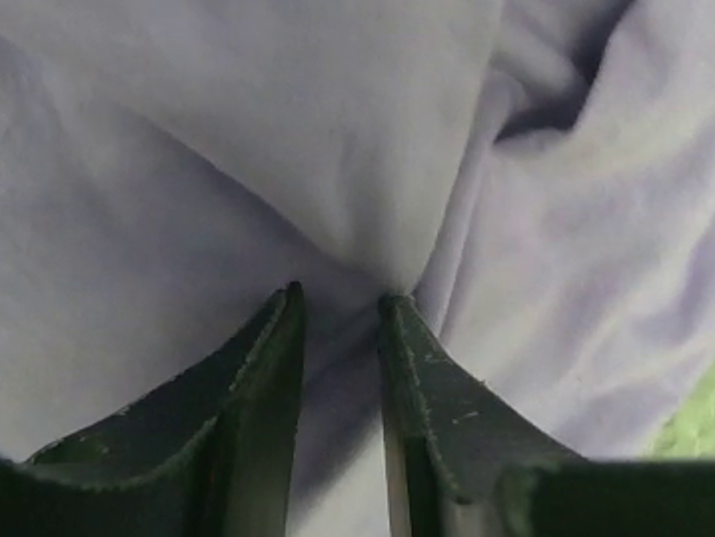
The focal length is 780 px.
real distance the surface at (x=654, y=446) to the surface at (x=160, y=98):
189 millimeters
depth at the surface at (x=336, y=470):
169 millimeters
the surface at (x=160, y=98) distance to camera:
125 millimeters
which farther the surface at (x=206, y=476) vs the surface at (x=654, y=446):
the surface at (x=654, y=446)
